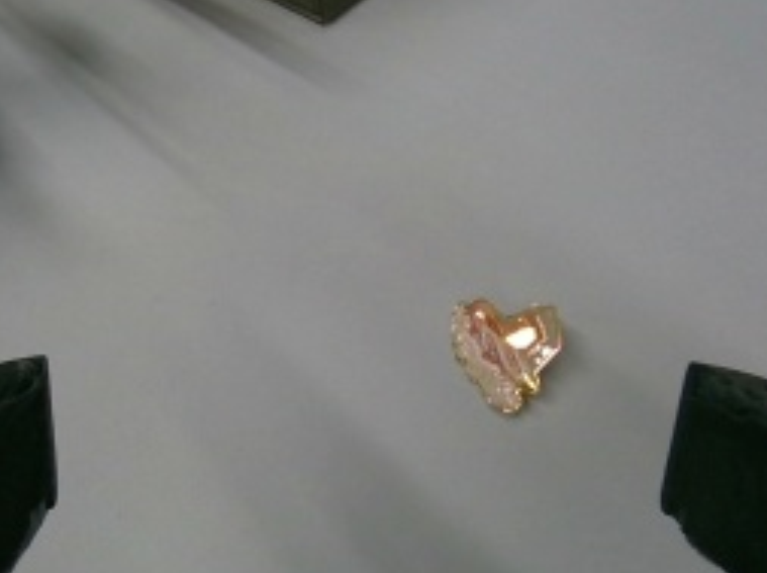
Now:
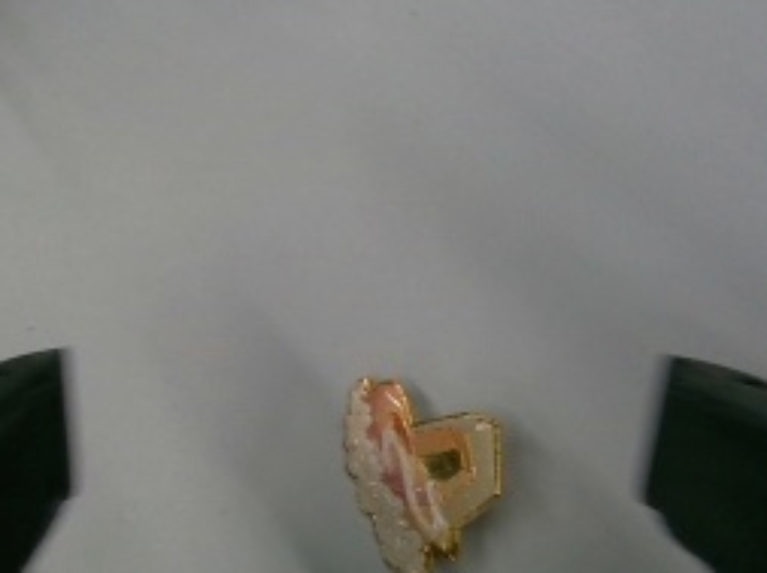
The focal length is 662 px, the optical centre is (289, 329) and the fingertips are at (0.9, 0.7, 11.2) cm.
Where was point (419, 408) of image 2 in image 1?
[503, 309]
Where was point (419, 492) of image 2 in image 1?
[510, 358]
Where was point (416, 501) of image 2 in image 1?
[508, 363]
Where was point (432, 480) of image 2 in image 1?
[517, 349]
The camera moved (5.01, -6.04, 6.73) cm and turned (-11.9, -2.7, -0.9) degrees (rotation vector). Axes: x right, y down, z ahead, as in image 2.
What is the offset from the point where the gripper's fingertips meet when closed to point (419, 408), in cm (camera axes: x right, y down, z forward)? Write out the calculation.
Match in image 1: (503, 309)
Lens distortion: small
With the camera's turn undone = (503, 309) rotated by (11.9, 2.7, 0.9) degrees = (546, 171)
Disparity in y = 171 - 408 = -237 px
Pixels from centre = 171 - 329 = -158 px
Depth = (focal length · move down - pixels from centre · move ahead) / disparity = (662 · (-6.04) - (-158) · 6.73) / (-237) = (-3998.48 - (-1063.34)) / (-237) = -2935.14 / (-237) = 12.4 cm
Right of the camera = (x - centre x) · depth / focal length = (419 - 289) · 12.4 / 662 = 2.4 cm
Down from the camera = (y - centre y) · depth / focal length = (408 - 329) · 12.4 / 662 = 1.5 cm
From the fingertips = (right, down, depth) - fingertips = (2.4, 1.5, 12.4) - (0.9, 0.7, 11.2) = (1.5, 0.8, 1.2) cm
Between the fingers? maybe
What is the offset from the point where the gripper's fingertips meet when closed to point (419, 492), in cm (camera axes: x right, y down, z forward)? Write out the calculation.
Match in image 1: (510, 358)
Lens distortion: small
With the camera's turn undone = (510, 358) rotated by (11.9, 2.7, 0.9) degrees = (549, 223)
Disparity in y = 223 - 492 = -269 px
Pixels from centre = 223 - 329 = -106 px
Depth = (focal length · move down - pixels from centre · move ahead) / disparity = (662 · (-6.04) - (-106) · 6.73) / (-269) = (-3998.48 - (-713.38)) / (-269) = -3285.1 / (-269) = 12.2 cm
Right of the camera = (x - centre x) · depth / focal length = (419 - 289) · 12.2 / 662 = 2.4 cm
Down from the camera = (y - centre y) · depth / focal length = (492 - 329) · 12.2 / 662 = 3.0 cm
From the fingertips = (right, down, depth) - fingertips = (2.4, 3.0, 12.2) - (0.9, 0.7, 11.2) = (1.5, 2.3, 1.0) cm
Between the fingers? no
